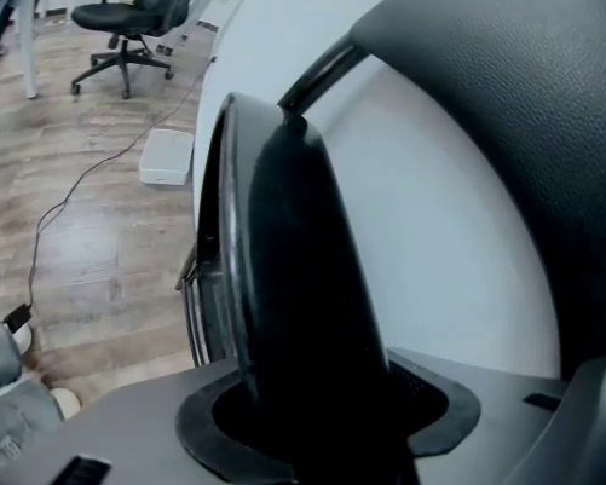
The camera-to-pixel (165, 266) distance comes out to 0.59 m.
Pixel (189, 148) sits 0.70 m from the camera.
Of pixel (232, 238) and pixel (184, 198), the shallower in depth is pixel (232, 238).
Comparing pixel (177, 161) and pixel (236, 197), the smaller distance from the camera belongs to pixel (236, 197).
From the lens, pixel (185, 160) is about 0.68 m away.
